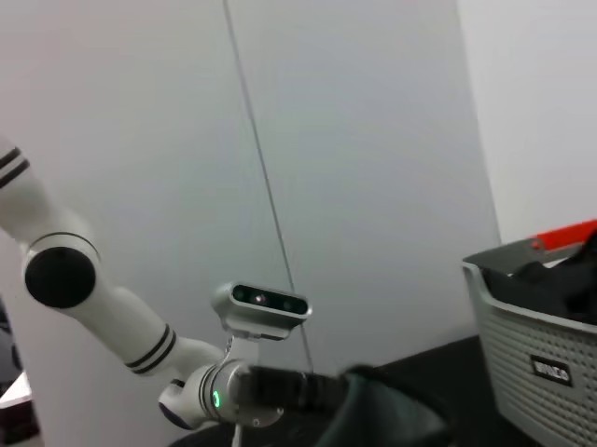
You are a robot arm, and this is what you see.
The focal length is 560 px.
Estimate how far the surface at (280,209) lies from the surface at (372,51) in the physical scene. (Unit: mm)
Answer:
about 311 mm
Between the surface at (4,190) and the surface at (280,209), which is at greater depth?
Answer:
the surface at (280,209)
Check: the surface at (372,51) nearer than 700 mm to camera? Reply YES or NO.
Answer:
NO
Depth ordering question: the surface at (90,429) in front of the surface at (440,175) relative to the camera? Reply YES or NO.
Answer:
YES
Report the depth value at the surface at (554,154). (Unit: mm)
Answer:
about 887 mm
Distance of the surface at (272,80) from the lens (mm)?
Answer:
about 890 mm
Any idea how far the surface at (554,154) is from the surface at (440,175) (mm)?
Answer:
about 185 mm
